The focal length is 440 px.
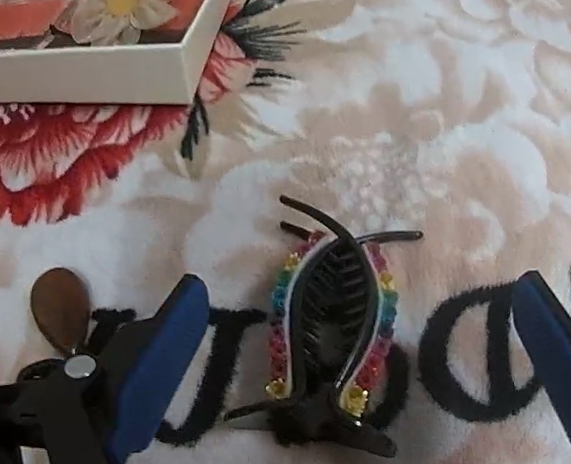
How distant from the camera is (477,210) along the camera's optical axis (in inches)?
6.47

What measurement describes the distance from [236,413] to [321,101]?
0.151 metres

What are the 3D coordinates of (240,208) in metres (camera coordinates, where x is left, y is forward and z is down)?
(0.018, 0.178, -0.009)

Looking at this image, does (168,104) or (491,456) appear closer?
(491,456)

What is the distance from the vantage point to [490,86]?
8.07 inches

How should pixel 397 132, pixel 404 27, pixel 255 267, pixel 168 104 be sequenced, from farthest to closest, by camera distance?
pixel 404 27, pixel 168 104, pixel 397 132, pixel 255 267

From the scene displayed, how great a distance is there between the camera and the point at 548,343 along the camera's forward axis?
8.6 cm

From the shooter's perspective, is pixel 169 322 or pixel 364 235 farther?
pixel 364 235

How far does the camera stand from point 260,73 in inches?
8.89

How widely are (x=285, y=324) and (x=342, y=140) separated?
0.319 ft

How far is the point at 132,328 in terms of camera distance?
95 millimetres

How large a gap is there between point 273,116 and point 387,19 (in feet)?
0.352

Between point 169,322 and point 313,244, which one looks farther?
point 313,244

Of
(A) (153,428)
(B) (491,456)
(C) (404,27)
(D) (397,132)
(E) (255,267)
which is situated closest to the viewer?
(A) (153,428)

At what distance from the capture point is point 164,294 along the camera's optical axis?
0.516ft

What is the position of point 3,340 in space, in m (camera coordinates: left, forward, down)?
(0.110, 0.144, 0.047)

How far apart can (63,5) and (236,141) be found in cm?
20.3

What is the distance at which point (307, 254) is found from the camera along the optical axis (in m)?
0.143

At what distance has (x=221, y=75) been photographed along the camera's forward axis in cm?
22.6

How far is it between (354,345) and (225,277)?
57 mm

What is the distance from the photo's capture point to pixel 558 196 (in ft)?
0.540

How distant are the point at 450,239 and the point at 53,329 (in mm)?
151

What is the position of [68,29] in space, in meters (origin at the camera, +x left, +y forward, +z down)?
(0.152, 0.252, -0.126)
